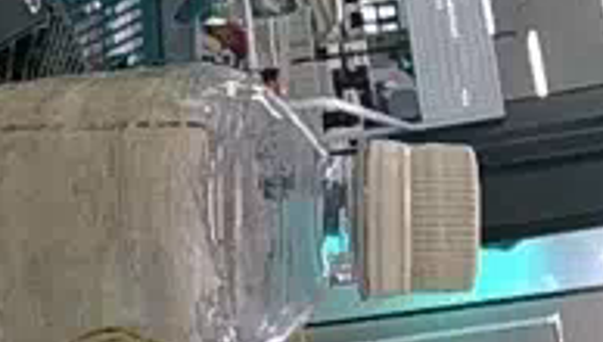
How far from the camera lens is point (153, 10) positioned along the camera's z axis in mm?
592

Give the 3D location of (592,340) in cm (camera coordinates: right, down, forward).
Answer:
(91.3, 53.1, 203.4)

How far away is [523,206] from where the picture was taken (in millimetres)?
1530

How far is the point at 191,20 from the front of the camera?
582 millimetres

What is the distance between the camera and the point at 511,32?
22.350ft

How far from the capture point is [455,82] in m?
1.615

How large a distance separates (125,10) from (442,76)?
1140 mm

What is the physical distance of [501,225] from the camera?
1550 millimetres

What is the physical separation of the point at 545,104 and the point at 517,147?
19.7 centimetres

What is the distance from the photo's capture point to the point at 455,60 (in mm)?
1628

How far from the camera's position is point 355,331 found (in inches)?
86.83

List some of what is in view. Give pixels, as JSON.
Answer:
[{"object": "bottle", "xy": [119, 219]}, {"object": "broad label", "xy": [7, 234]}]

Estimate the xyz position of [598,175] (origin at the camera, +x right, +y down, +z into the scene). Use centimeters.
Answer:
(67.3, 1.1, 149.6)
